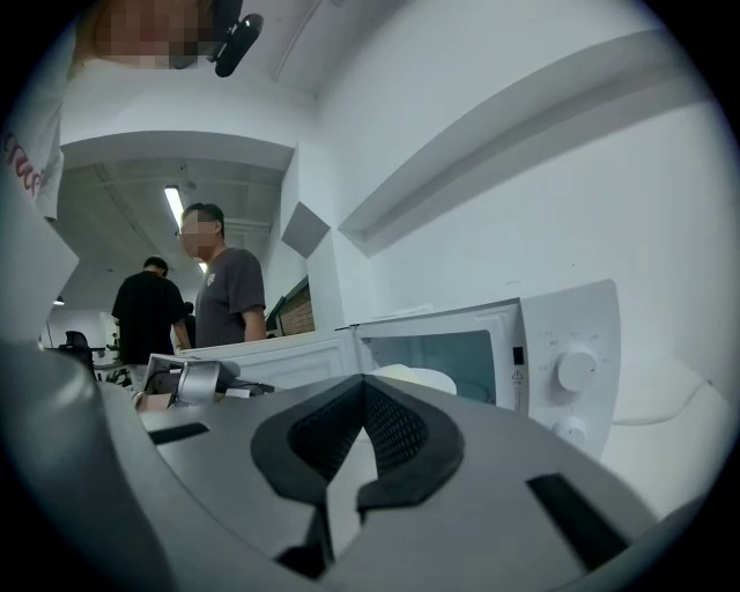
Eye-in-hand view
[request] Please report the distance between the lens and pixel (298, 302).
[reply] 2041mm
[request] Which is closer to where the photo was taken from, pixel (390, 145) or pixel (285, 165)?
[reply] pixel (390, 145)
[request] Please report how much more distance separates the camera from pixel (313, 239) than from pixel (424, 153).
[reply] 505mm
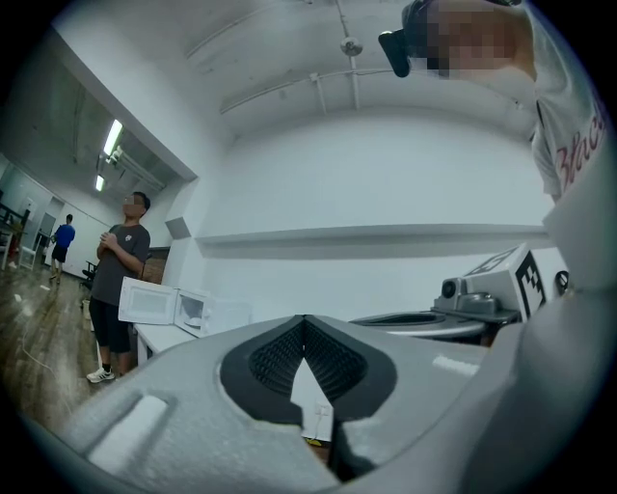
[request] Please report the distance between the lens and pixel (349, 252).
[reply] 923mm
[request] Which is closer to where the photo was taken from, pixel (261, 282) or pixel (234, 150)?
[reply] pixel (261, 282)
